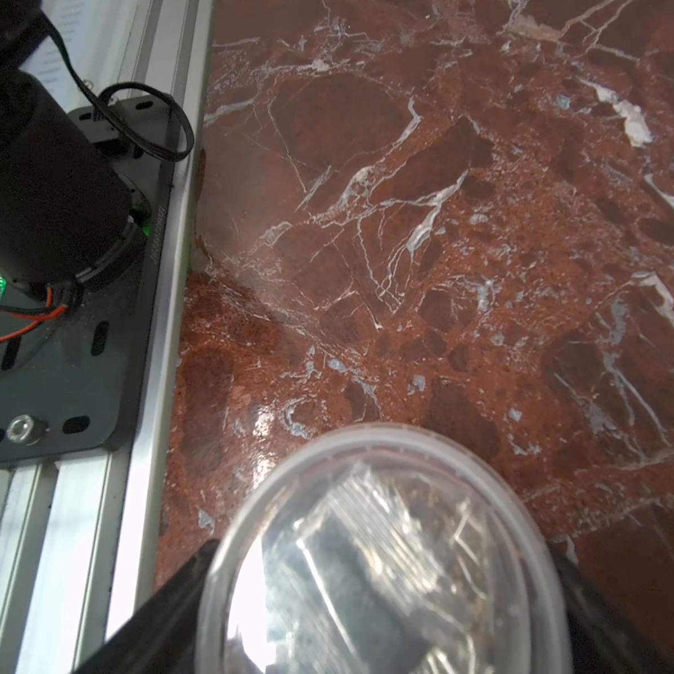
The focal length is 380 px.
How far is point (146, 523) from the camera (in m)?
0.141
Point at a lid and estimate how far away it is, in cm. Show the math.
Position in the image: (382, 565)
Endpoints: (218, 549), (546, 549)
Apparent size = 546 - 218 = 328 px
Real size: about 6.5 cm
Depth = focal length * real size / apparent size = 380 * 6.5 / 328 = 7.5 cm
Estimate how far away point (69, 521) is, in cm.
14.3
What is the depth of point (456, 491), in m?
0.076
